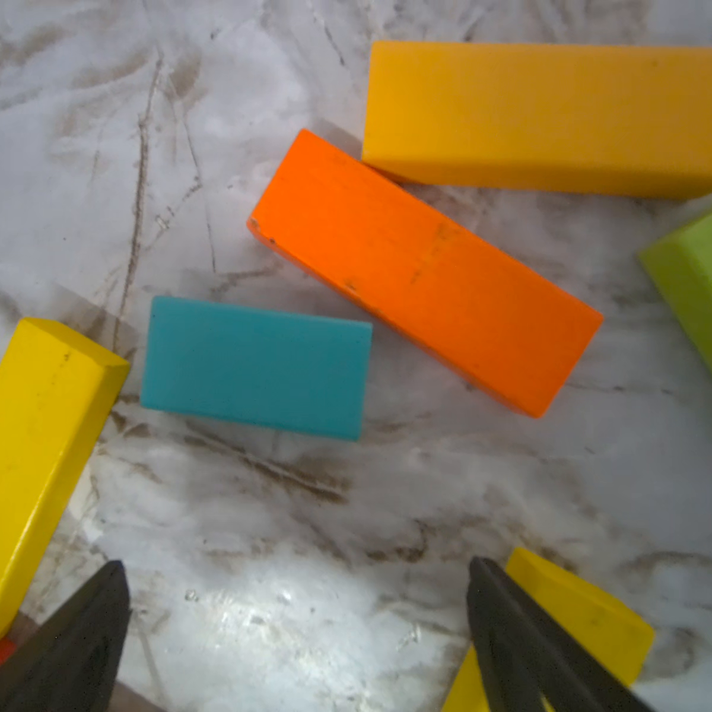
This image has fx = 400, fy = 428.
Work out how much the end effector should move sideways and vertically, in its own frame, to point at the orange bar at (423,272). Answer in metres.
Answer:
Right by 0.030 metres, up by 0.060 metres.
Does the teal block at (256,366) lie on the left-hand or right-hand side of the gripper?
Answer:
Left.
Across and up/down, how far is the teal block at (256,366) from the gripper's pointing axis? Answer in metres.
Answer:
Left by 0.012 metres, up by 0.038 metres.
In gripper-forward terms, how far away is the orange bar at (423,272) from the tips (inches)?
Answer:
Approx. 1.5 inches.
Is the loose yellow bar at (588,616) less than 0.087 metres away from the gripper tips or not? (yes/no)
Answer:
Yes.
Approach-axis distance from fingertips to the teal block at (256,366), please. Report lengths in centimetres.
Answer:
Approx. 3.0 centimetres.
